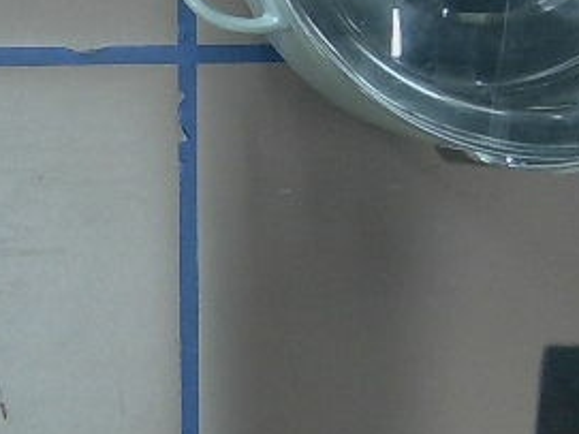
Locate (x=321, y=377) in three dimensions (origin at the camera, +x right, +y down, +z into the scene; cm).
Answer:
(1.6, 8.6, 55.2)

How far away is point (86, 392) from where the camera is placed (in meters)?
0.54

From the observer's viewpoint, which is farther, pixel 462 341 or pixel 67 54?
pixel 462 341

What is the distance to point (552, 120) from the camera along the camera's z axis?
0.41m

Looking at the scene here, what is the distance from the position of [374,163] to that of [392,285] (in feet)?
0.22

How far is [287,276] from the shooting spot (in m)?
0.54

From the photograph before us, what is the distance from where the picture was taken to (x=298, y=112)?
523 millimetres

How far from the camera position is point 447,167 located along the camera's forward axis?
1.759 ft

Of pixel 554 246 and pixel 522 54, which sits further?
pixel 554 246

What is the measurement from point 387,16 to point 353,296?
0.16 m

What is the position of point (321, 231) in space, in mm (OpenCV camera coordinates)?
(16, 8, 537)

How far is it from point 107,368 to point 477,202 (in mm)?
215

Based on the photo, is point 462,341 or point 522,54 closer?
point 522,54

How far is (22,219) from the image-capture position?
20.42 inches

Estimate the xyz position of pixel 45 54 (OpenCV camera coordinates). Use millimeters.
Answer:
(-125, -84, 502)

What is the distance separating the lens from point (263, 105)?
0.52 m

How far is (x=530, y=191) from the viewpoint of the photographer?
544 millimetres

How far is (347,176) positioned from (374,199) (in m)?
0.02

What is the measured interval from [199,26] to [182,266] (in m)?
0.13

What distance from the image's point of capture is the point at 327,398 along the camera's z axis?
1.821 ft

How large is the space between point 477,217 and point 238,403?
161mm
